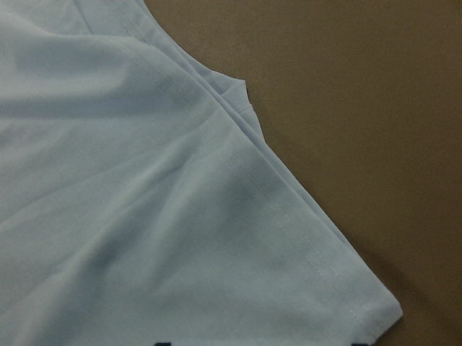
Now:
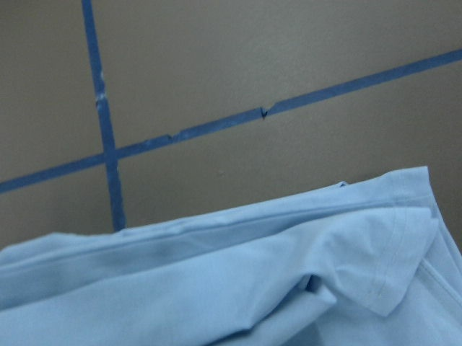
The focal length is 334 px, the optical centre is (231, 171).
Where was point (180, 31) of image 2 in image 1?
out of view
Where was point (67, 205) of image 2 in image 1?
out of view
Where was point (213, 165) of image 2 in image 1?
out of view
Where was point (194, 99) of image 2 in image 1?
out of view
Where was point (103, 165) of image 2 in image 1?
out of view
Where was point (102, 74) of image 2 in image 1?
out of view
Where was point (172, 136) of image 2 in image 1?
out of view
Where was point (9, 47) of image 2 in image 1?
out of view
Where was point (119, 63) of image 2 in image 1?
out of view
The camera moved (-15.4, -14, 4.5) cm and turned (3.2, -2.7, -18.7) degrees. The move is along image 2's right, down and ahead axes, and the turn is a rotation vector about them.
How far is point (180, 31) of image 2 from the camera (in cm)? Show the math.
Same point in image 1: out of view, so can't triangulate
Depth by eye ≈ 30.9 cm
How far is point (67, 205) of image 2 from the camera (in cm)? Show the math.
Same point in image 1: out of view, so can't triangulate
Depth by eye ≈ 24.8 cm
